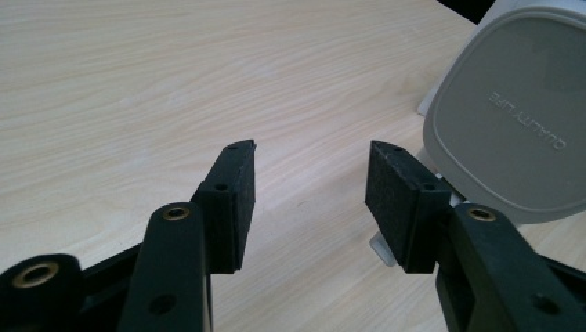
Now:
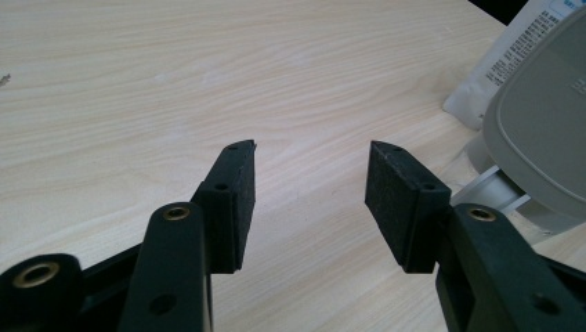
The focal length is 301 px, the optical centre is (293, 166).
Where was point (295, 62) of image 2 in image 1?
[260, 76]
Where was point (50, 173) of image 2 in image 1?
[11, 208]
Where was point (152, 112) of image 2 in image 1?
[117, 138]
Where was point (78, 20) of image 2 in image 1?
[39, 48]
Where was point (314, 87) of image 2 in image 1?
[280, 99]
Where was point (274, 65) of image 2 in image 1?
[240, 80]
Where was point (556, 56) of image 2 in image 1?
[473, 70]
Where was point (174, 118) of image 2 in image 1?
[139, 141]
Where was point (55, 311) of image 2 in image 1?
on the gripper
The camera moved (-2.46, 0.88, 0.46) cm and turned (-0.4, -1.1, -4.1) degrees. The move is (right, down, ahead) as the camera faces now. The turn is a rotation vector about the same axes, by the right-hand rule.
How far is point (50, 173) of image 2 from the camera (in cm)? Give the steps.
Same point in image 1: (11, 208)
Lens distortion: small
Corrected for the turn = (11, 208) rotated by (0.4, 1.1, 4.1) degrees = (20, 185)
Shift in x = 20 - 50 = -30 px
Pixels from centre = 20 - 293 = -273 px
Depth = (focal length * move right - pixels from centre * move ahead) / shift = (301 * (-2.46) - (-273) * 0.46) / (-30) = (-740.46 - (-125.58)) / (-30) = -614.88 / (-30) = 20.5 cm
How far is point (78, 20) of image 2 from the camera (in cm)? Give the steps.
Same point in image 1: (39, 48)
Lens distortion: small
Corrected for the turn = (39, 48) rotated by (0.4, 1.1, 4.1) degrees = (57, 30)
Shift in x = 57 - 78 = -21 px
Pixels from centre = 57 - 293 = -236 px
Depth = (focal length * move right - pixels from centre * move ahead) / shift = (301 * (-2.46) - (-236) * 0.46) / (-21) = (-740.46 - (-108.56)) / (-21) = -631.9 / (-21) = 30.1 cm
